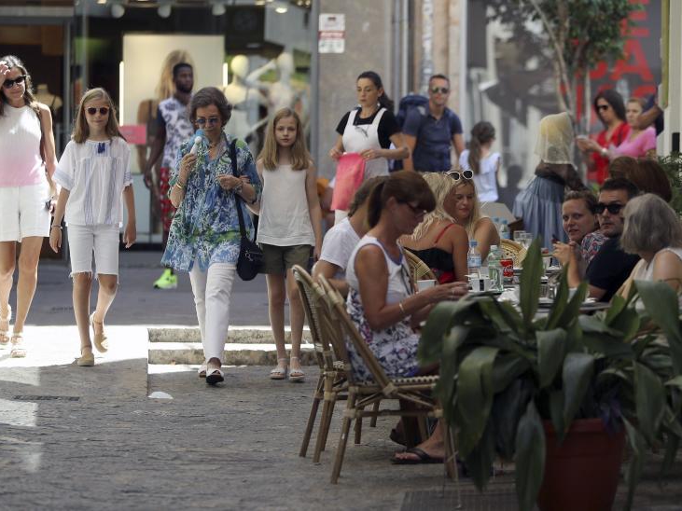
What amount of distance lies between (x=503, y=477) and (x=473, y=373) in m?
2.47

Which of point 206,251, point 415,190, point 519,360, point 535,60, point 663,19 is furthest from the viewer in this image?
point 535,60

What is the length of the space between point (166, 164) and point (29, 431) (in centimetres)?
1219

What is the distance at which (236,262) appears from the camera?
64.8ft

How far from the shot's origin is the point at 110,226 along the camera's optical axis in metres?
20.6

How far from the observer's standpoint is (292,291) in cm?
2027

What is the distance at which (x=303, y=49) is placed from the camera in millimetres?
34906

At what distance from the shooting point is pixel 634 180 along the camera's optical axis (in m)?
17.4

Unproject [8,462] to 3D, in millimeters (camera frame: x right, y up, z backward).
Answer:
(-1530, -957, -14132)

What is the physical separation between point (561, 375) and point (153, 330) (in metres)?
11.7

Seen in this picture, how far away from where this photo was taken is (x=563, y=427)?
1115 centimetres

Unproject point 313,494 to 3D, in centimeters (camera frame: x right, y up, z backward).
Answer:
(-11, -101, -1298)

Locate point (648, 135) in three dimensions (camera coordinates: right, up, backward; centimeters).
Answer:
(270, 105, -2689)

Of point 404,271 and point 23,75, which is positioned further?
point 23,75

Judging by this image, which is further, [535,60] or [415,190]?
[535,60]

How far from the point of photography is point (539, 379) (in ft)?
36.4

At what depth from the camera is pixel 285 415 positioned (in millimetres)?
17640

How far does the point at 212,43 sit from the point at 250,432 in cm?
1909

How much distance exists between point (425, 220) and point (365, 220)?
3178 mm

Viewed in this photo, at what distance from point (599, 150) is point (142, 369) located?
23.4 feet

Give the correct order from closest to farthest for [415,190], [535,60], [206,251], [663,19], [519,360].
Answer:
[519,360] → [415,190] → [206,251] → [663,19] → [535,60]

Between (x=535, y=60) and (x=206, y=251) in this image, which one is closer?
(x=206, y=251)

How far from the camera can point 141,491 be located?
1306 centimetres
